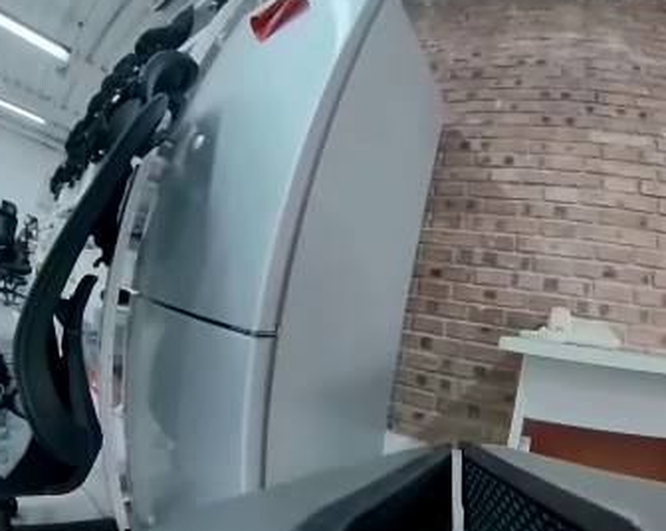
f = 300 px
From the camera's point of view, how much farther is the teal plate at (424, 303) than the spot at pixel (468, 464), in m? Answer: Can't see any teal plate
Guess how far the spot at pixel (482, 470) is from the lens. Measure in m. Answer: 0.073
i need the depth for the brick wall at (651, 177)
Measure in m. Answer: 0.543
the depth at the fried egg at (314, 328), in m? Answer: Not in view
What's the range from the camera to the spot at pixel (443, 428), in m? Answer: 0.774
